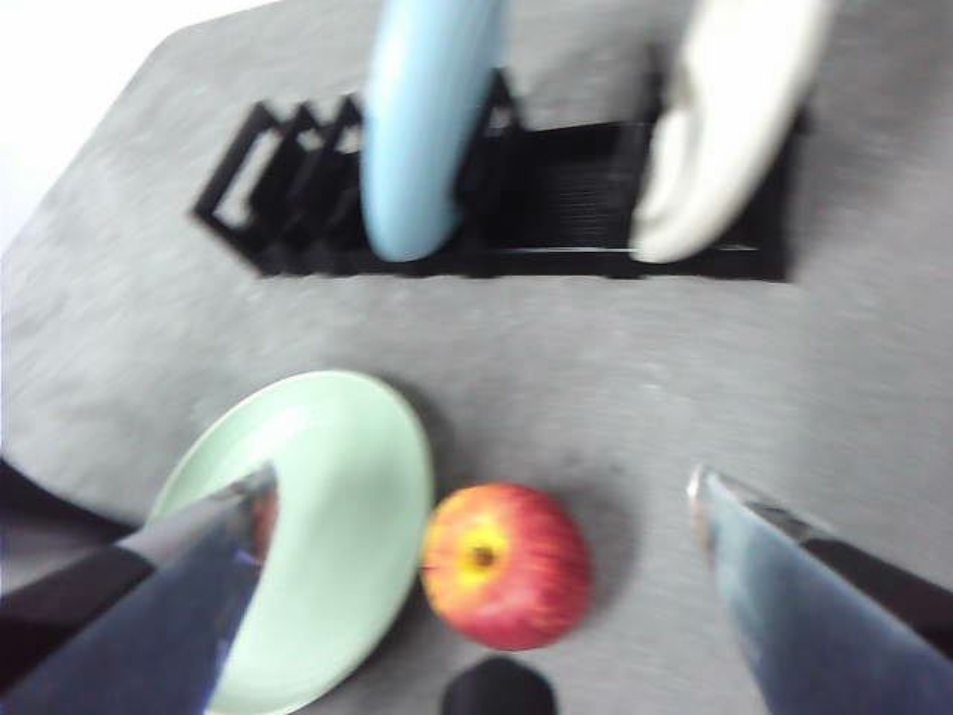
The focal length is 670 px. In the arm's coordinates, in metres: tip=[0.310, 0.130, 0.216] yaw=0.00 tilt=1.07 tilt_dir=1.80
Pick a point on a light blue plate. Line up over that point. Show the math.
Light blue plate: pixel (425, 119)
Going straight down, the gripper lands at: (662, 692)
Gap right in the image ≈ -0.053 m
Gap up in the image ≈ 0.222 m
Image right, in the arm's axes = (cos(yaw), sin(yaw)) = (cos(0.00), sin(0.00)) = (1.000, 0.000)
Image up, in the arm's axes = (-sin(yaw), cos(yaw)) = (0.000, 1.000)
Move = gap right × image right + gap up × image up = -0.053 × (1.000, 0.000) + 0.222 × (0.000, 1.000) = (-0.053, 0.222) m
New position = tip + move = (0.310, 0.130) + (-0.053, 0.222) = (0.257, 0.352) m
Length of the move = √((-0.053)² + 0.222²) = 0.228 m
Lined up before moving (within 0.02 m)? 0.228 ≥ 0.02, so no
